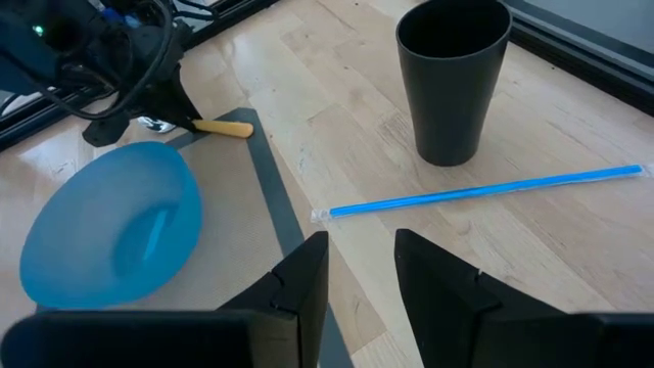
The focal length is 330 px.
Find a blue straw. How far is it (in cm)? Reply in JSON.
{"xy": [629, 170], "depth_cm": 26.5}
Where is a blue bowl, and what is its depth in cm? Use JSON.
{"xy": [114, 233], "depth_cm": 36.9}
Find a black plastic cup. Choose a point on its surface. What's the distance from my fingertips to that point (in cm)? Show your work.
Where the fingertips would meet: pixel (360, 242), depth: about 10.9 cm
Black plastic cup: pixel (453, 31), depth: about 26.4 cm
Ahead = object depth - fingertip depth = 26.4 - 10.9 = 15.5 cm
Right of the fingertips: about 9.0 cm
Down from the fingertips: about -14.3 cm
Distance = sqrt(ahead^2 + right^2 + down^2) = sqrt(15.5^2 + 9.0^2 + (-14.3)^2) = 22.9 cm
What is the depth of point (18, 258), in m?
0.403
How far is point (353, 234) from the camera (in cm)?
30.4
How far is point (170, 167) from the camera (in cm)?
35.2
